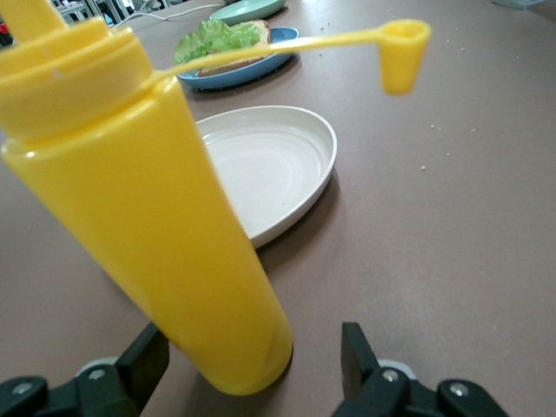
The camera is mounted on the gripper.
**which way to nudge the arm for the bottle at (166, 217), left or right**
Left, no doubt.

